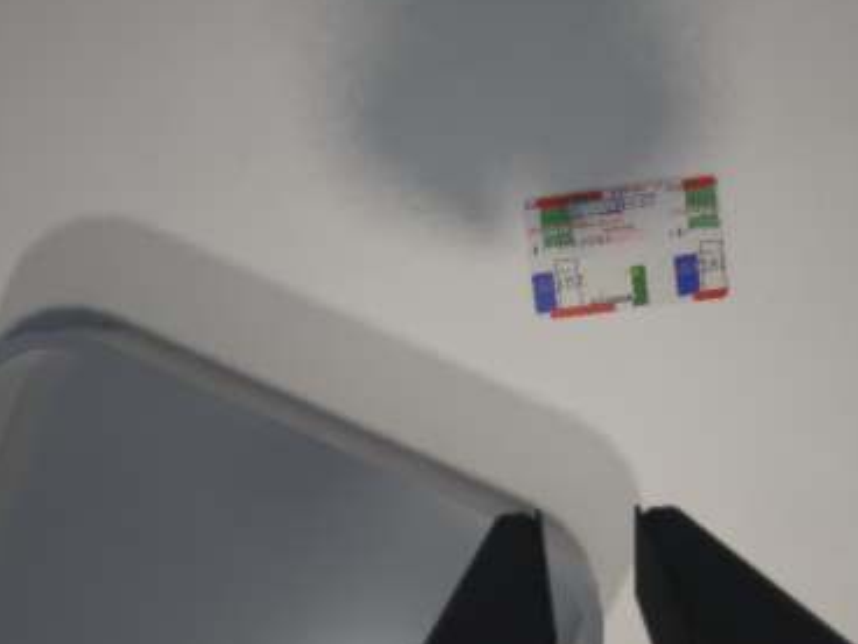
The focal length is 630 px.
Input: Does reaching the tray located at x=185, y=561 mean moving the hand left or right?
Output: left
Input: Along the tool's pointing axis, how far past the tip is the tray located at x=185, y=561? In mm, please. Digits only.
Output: 182
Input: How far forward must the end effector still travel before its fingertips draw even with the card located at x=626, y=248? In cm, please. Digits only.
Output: 18.4
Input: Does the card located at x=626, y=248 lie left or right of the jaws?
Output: right
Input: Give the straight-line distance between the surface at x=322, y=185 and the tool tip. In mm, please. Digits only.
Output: 225
